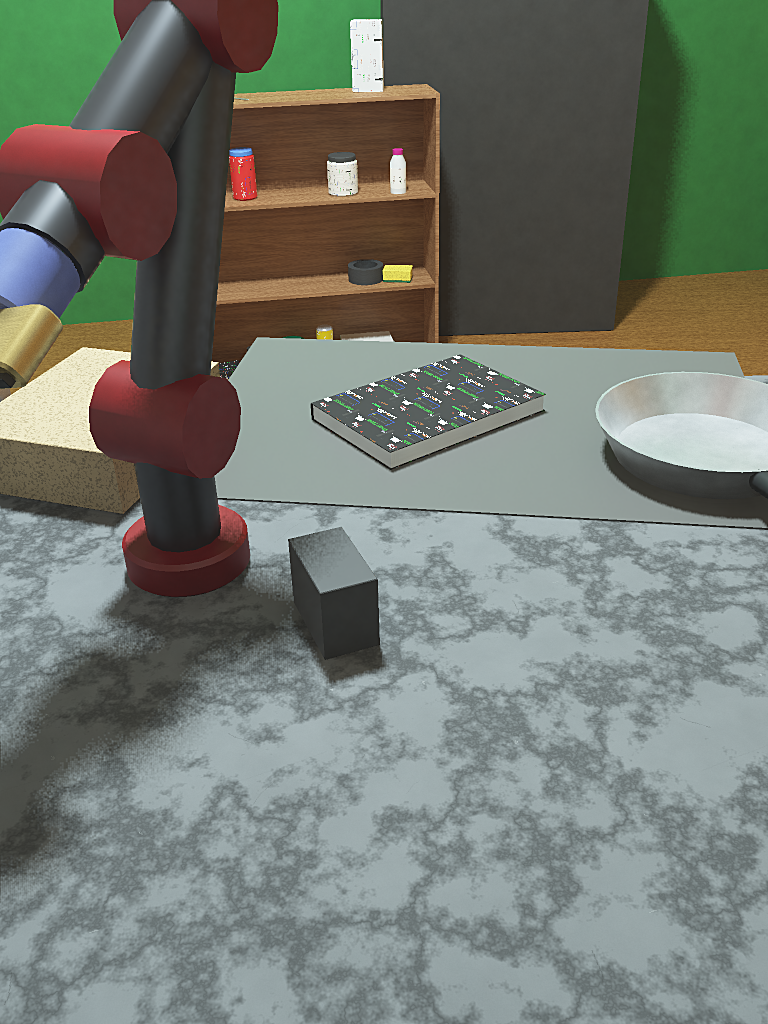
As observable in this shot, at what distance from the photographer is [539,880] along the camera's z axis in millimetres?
602

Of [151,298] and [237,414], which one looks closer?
[151,298]

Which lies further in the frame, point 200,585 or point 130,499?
point 130,499

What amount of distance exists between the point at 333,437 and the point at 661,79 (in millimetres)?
2984

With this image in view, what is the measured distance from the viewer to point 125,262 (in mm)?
3509

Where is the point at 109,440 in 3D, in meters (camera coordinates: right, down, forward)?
(-0.230, -0.060, 0.809)

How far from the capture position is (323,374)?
4.153ft

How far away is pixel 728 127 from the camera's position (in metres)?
3.612

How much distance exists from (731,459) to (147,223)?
66.0 cm

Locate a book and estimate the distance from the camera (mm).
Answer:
(426,410), 1117 mm

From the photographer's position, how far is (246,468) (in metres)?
1.056

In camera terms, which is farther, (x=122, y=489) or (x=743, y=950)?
(x=122, y=489)

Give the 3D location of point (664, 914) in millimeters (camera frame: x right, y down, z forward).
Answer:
(168, 242, 580)

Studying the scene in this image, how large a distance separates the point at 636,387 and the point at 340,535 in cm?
47.9

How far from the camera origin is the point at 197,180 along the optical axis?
756mm

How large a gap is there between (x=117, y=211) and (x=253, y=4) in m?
0.213

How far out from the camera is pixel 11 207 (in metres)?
0.685

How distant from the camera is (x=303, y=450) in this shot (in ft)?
3.569
